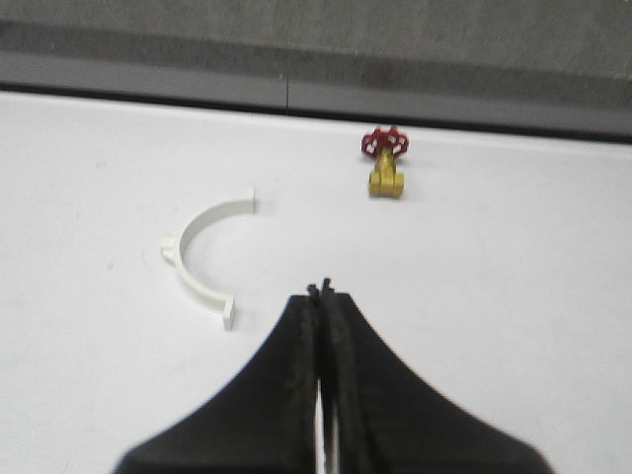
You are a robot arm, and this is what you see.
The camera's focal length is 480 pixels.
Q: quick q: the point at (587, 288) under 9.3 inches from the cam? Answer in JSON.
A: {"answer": false}
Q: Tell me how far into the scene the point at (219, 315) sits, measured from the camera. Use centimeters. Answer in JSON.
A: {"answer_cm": 39.6}
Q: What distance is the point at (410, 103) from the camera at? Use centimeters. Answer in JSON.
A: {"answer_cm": 58.0}
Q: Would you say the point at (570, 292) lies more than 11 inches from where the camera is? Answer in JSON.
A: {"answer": true}
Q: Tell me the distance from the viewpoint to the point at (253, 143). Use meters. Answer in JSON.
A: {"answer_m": 0.552}
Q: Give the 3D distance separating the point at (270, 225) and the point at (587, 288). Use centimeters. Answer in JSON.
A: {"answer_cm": 29.5}
